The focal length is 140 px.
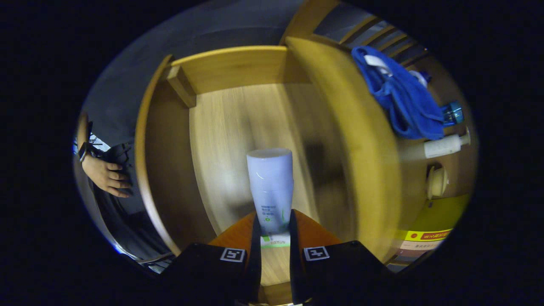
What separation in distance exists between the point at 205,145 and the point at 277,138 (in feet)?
0.51

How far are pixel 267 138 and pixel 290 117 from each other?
7.4cm

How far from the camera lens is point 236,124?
0.28 metres

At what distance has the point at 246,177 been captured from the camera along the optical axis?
271mm

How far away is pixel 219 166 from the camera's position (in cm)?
26.7

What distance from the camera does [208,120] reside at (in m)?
0.27

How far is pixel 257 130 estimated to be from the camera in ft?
0.92

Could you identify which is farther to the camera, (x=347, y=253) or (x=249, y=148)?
(x=249, y=148)

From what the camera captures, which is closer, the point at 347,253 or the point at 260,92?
the point at 347,253

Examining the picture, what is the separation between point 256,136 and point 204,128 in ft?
0.39

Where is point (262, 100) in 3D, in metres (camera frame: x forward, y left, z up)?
(0.288, 0.031, 0.150)

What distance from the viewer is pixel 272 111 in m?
0.29

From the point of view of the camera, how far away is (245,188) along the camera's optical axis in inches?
10.61

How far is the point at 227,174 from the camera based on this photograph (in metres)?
0.27

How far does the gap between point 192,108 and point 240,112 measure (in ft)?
0.42

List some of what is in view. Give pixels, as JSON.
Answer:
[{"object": "countertop", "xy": [361, 140]}, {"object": "crumpled blue cloth", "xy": [403, 97]}, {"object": "white pump bottle", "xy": [444, 145]}, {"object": "blue-capped bottle", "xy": [452, 112]}, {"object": "yellow sheet", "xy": [437, 212]}, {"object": "small cream cup", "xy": [437, 182]}]

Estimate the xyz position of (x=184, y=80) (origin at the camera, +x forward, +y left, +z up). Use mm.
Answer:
(189, 181, 177)
